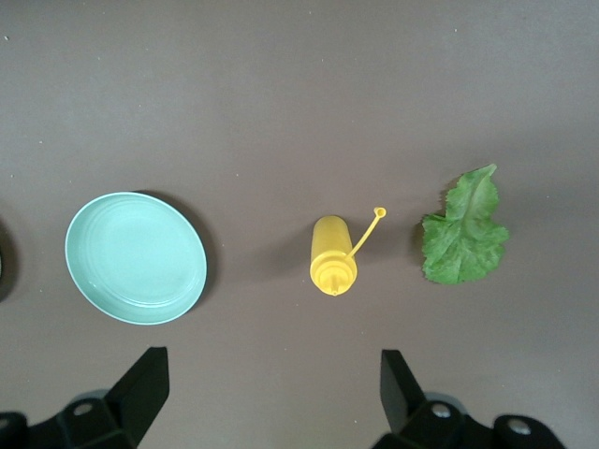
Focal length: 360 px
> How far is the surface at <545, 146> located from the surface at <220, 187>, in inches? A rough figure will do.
17in
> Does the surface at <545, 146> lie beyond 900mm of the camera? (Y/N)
N
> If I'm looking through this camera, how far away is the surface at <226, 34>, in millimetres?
432mm
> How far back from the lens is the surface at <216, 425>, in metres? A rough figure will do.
0.61m
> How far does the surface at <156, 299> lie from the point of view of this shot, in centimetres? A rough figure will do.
54cm
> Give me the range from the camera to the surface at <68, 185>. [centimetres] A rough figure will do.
50cm
